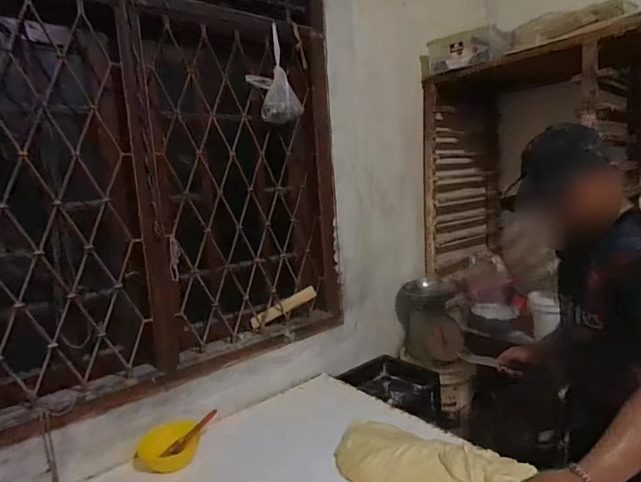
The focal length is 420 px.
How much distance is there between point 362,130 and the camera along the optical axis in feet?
5.227

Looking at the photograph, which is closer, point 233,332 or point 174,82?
point 174,82

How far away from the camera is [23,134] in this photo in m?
1.014

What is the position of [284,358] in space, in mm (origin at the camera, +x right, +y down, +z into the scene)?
(-126, 408, 1446)

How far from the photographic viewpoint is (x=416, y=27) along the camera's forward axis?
1.702m

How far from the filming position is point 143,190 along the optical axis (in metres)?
1.140

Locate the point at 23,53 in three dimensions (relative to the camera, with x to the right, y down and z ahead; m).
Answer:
(-0.724, -0.457, 1.014)

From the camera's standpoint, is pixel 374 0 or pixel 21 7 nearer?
pixel 21 7

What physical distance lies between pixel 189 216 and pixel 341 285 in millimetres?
630

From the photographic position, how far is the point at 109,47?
1.109 metres

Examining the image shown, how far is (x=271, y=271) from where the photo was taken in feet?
4.732

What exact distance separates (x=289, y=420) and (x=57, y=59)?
1.178m

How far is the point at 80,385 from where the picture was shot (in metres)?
1.080

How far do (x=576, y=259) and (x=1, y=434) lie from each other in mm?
1442

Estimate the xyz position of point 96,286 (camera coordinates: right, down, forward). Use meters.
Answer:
(-0.597, 0.122, 1.108)

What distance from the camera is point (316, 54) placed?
1.449 metres

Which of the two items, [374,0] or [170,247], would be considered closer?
[170,247]

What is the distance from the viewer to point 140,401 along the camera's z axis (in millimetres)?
1176

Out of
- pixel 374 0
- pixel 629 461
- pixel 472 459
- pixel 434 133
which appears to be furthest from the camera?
pixel 434 133

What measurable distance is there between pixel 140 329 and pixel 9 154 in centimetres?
54.9

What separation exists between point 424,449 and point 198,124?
106.7 centimetres

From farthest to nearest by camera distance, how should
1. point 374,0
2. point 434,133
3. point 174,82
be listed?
point 434,133, point 374,0, point 174,82

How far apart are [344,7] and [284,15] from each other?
26.3 cm
